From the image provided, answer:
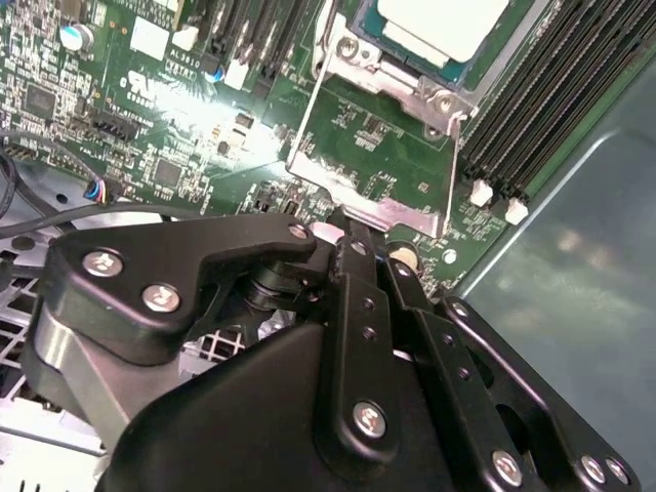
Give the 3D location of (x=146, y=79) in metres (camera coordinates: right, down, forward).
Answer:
(-0.077, -0.070, 0.172)

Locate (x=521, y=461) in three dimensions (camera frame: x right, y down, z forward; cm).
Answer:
(3.3, 3.7, 6.9)

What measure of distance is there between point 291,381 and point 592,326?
216 millimetres

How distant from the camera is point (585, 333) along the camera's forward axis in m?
0.226

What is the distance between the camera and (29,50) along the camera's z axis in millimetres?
165

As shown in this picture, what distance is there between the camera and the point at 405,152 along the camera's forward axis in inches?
7.48

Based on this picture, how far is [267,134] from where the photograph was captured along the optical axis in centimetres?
18.5

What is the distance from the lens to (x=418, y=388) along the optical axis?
8.6 centimetres

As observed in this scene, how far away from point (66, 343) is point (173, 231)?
3.0cm

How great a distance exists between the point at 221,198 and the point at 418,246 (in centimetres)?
10.6

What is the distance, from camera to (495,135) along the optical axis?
0.185 meters

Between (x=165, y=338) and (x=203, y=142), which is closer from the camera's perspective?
(x=165, y=338)

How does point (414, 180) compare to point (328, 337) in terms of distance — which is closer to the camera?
point (328, 337)

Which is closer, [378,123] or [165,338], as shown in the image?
[165,338]

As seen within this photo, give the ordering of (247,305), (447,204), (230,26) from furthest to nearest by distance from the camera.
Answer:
1. (447,204)
2. (230,26)
3. (247,305)

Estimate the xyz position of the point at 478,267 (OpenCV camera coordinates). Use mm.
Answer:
(84, 13, 223)

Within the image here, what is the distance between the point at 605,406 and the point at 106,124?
0.334 metres

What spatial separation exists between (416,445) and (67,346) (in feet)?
0.208

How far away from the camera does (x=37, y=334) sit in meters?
0.073

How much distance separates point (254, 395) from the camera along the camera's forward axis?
0.066m

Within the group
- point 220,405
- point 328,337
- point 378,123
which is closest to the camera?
point 220,405

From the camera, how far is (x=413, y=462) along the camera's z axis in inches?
2.65

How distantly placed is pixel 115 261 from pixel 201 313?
0.028m
